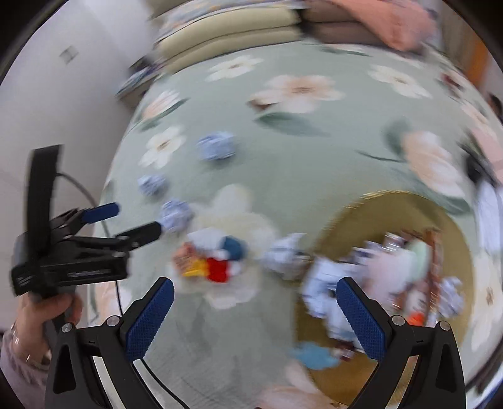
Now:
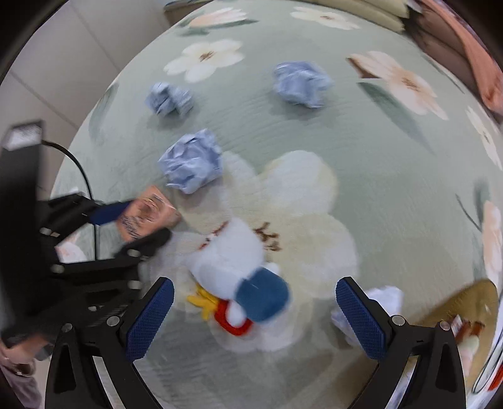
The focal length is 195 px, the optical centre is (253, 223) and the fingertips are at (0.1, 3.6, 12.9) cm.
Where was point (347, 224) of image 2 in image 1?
[264, 212]
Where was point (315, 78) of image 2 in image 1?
[218, 141]
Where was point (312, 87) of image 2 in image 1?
[220, 146]
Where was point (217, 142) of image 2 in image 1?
[183, 199]
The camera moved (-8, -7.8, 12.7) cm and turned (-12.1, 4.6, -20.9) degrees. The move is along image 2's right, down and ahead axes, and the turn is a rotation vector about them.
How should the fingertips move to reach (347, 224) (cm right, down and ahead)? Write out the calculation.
In image 1: (264, 212)
Lens distortion: too large to triangulate
Depth by eye ≈ 16.5 cm
Right of the camera ≈ 8.7 cm
Down from the camera ≈ 0.1 cm
From the fingertips = (right, down, depth) - fingertips = (8.7, 0.1, 16.5) - (0.1, 3.6, 12.9) = (8.6, -3.5, 3.6) cm
Would closing now pinch that exact spot? no
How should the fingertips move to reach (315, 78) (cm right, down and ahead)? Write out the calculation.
In image 1: (218, 141)
Lens distortion: too large to triangulate
Depth by eye ≈ 15.1 cm
Right of the camera ≈ 6.4 cm
Down from the camera ≈ -14.8 cm
From the fingertips = (right, down, depth) - fingertips = (6.4, -14.8, 15.1) - (0.1, 3.6, 12.9) = (6.3, -18.4, 2.2) cm
Would closing now pinch that exact spot? no
